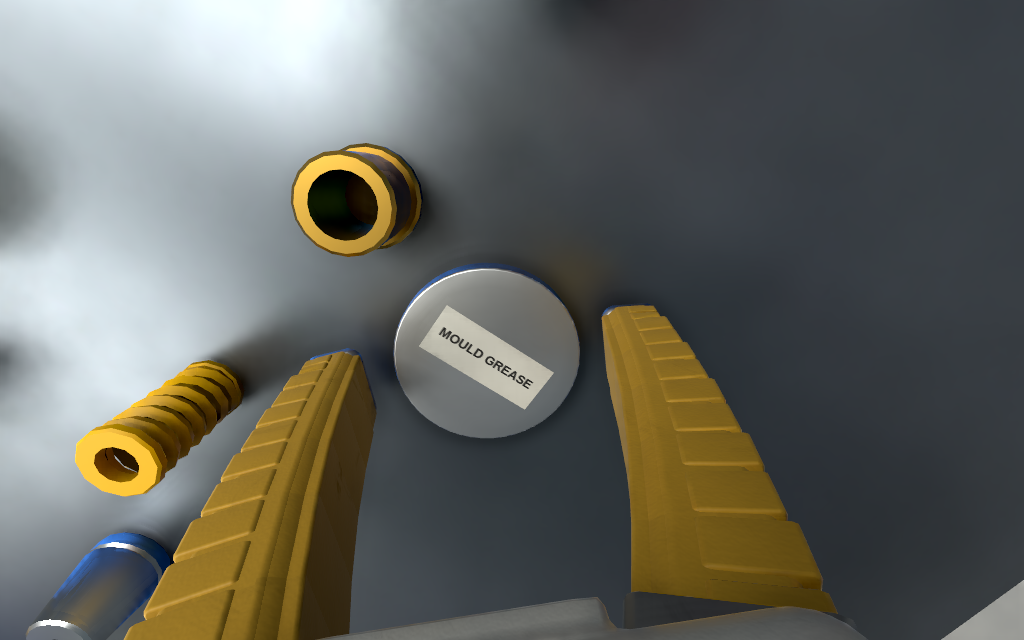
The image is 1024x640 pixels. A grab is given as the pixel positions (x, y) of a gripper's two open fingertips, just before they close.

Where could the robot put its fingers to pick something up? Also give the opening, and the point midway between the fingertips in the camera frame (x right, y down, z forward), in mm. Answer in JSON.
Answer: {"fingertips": [[344, 114], [399, 269]], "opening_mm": 53, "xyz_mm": [-47, -42, 152]}

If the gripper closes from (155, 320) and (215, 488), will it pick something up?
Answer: Yes

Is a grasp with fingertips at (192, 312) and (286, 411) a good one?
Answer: No

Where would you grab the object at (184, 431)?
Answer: [[129, 365], [233, 452]]

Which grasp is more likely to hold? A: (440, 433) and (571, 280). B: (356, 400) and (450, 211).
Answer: A

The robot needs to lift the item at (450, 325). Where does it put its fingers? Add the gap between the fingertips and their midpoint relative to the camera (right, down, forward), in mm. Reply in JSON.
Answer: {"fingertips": [[375, 349], [598, 350]], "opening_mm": 90, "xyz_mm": [-9, 12, 180]}

